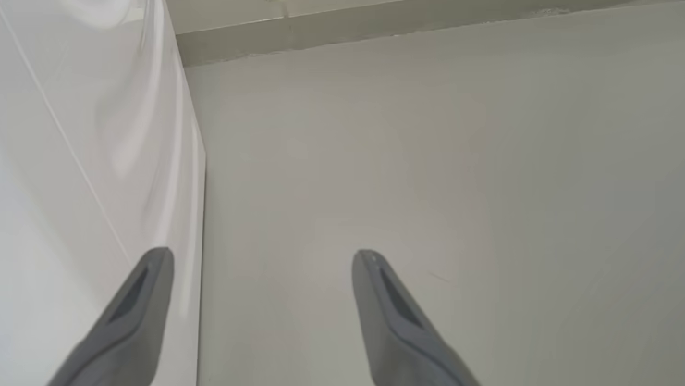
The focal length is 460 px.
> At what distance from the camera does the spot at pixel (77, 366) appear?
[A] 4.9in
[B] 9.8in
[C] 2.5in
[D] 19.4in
[C] 2.5in
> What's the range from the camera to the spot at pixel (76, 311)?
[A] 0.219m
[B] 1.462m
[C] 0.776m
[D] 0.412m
[A] 0.219m
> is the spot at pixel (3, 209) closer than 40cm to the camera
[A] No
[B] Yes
[B] Yes
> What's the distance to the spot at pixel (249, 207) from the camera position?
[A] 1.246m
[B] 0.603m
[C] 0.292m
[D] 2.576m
[B] 0.603m
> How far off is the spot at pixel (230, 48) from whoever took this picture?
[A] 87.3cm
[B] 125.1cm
[A] 87.3cm
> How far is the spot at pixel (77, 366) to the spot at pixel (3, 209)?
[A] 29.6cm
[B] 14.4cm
[B] 14.4cm
